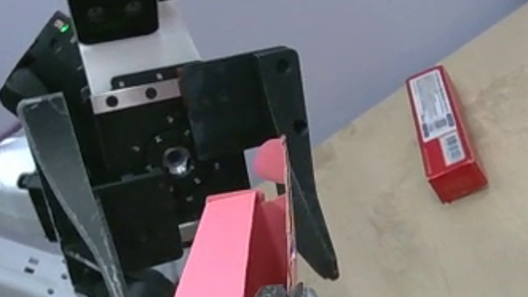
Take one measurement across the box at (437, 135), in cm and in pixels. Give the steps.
Actual size ≈ 5.0 cm
Edge pixels: (419, 142), (465, 126)
Size in the image = sqrt((465 - 419)^2 + (142 - 126)^2) = 49 px
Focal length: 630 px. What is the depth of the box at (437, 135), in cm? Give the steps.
Depth = focal length * actual size / size in the image = 630 * 5.0 / 49 = 64.3 cm
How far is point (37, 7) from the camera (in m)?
0.698
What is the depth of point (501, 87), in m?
0.718
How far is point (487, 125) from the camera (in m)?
0.689
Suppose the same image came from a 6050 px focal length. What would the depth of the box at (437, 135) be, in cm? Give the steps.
Depth = focal length * actual size / size in the image = 6050 * 5.0 / 49 = 617.3 cm
